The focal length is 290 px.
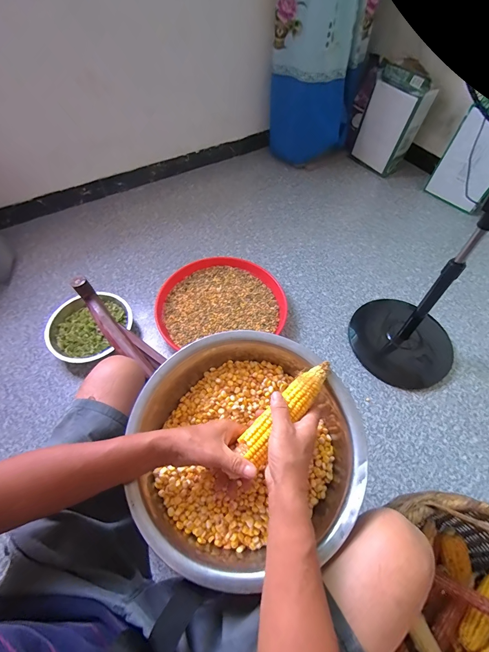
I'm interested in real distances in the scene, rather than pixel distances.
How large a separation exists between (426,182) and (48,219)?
1.89m

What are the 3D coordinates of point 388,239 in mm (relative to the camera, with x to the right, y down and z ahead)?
(672, -404, 1373)

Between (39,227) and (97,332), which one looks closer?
(97,332)

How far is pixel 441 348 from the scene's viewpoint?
40.77 inches

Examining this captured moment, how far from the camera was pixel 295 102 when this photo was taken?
147.4 cm

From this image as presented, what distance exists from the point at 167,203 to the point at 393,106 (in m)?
1.20

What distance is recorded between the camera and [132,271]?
1212 mm

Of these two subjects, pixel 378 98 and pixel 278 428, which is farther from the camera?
pixel 378 98

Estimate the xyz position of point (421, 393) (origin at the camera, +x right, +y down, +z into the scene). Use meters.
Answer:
(0.589, 0.226, 0.979)

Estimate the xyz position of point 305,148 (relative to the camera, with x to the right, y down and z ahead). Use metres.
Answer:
(0.332, -0.971, 1.615)

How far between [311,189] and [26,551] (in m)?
1.72

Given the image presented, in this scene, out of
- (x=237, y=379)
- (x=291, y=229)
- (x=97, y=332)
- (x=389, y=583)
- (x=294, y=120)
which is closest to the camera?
(x=389, y=583)

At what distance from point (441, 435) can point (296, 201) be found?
3.952 feet

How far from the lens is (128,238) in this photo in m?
1.32

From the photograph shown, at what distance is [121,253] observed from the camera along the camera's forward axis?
1.26 m

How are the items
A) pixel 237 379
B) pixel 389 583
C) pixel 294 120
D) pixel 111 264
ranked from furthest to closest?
pixel 294 120 → pixel 111 264 → pixel 237 379 → pixel 389 583

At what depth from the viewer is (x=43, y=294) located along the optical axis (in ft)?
3.63

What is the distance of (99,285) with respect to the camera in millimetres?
1149

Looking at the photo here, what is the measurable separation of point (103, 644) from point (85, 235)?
1.35 m

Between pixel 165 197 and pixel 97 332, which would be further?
pixel 165 197

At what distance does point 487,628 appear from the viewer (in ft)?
1.86

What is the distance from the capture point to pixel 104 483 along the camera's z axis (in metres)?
0.37

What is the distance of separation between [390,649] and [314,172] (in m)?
1.84
